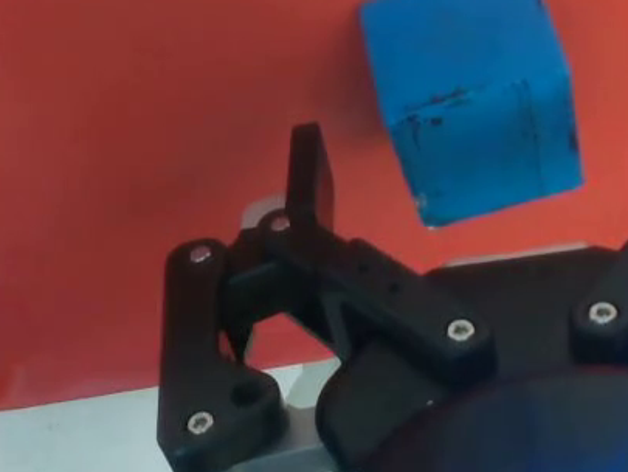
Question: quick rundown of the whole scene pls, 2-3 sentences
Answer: A black jointed gripper with silver screws comes in from the bottom of the frame. A worn blue cube sits at the upper right on a red surface, not being held. A pale whitish area shows past the red edge at the lower left.

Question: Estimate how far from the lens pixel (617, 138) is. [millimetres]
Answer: 321 mm

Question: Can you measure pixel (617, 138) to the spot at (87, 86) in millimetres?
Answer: 176 mm

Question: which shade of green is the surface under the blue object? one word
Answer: Red

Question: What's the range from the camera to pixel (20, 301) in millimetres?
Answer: 356 mm

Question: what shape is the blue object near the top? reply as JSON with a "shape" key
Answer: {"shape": "cube"}

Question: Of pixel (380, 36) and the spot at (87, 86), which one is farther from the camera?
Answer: the spot at (87, 86)

